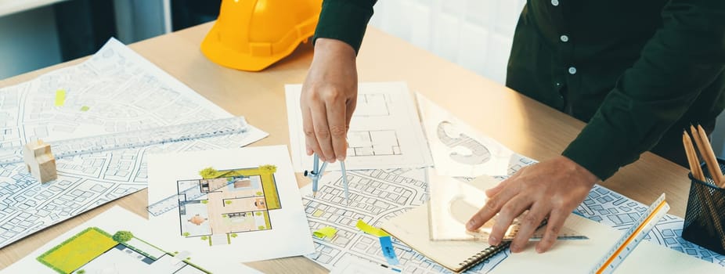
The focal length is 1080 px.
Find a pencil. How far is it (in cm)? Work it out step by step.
Pixel: (692, 157)
Endpoints: (683, 131), (700, 180)
Size in the image = sqrt((700 - 683)^2 + (180 - 131)^2) = 52 px
True size: about 8.1 cm
Depth = focal length * true size / size in the image = 1080 * 8.1 / 52 = 168.2 cm
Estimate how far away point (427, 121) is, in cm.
210.7
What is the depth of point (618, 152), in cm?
178.2
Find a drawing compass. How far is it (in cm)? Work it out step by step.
Pixel: (319, 172)
Endpoints: (304, 171), (347, 185)
Size in the image = sqrt((347 - 304)^2 + (185 - 171)^2) = 45 px
True size: about 7.7 cm
Depth = focal length * true size / size in the image = 1080 * 7.7 / 45 = 184.8 cm
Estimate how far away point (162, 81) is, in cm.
222.9
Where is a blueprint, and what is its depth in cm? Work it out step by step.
Pixel: (229, 203)
Endpoints: (149, 188), (305, 219)
Size in the image = sqrt((305 - 149)^2 + (219 - 188)^2) = 159 px
True size: about 26.8 cm
Depth = focal length * true size / size in the image = 1080 * 26.8 / 159 = 182.0 cm
